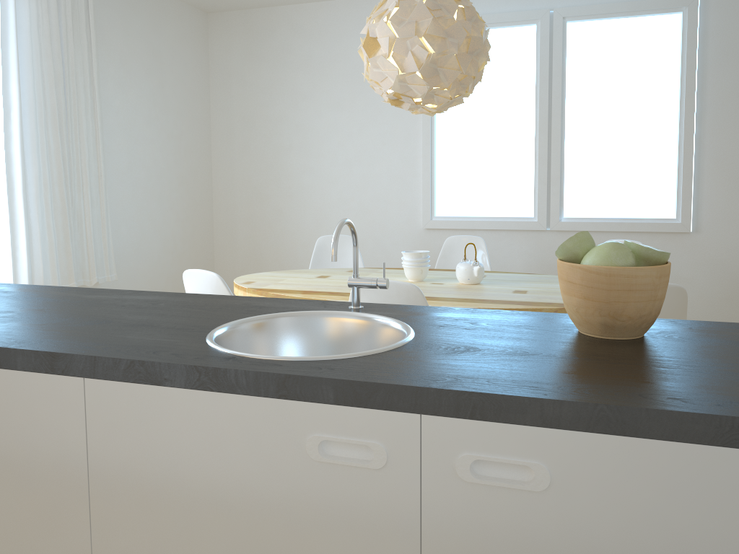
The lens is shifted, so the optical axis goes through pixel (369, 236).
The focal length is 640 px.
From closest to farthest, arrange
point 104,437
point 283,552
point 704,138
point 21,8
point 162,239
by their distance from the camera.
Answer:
1. point 283,552
2. point 104,437
3. point 21,8
4. point 704,138
5. point 162,239

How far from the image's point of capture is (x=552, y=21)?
4.58 metres

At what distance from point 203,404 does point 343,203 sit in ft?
13.7

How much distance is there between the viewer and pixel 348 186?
5161 mm

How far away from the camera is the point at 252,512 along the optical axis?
3.36 ft

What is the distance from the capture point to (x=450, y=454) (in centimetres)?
91

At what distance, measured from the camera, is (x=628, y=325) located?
116 cm

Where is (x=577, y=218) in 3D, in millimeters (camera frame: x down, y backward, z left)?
(-128, -4600, -1499)

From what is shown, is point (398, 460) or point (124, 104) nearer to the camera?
point (398, 460)

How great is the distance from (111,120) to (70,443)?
3631mm

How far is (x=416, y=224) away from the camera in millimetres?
5009

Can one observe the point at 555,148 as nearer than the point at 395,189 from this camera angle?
Yes

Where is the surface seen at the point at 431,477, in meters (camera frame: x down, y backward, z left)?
(0.35, -0.92, -0.09)

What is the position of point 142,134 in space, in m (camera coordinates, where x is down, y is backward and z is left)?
(-0.75, -4.65, 1.65)

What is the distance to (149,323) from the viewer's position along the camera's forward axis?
135cm

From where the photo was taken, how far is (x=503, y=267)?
190 inches

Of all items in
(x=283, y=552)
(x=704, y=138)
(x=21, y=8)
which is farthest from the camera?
(x=704, y=138)

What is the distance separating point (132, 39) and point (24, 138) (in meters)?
1.27

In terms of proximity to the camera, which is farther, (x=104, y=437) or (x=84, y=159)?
(x=84, y=159)

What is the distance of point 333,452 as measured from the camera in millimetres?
986

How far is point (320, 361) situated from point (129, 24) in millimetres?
4169

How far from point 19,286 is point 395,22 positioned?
1.88 m

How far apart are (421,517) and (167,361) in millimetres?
477
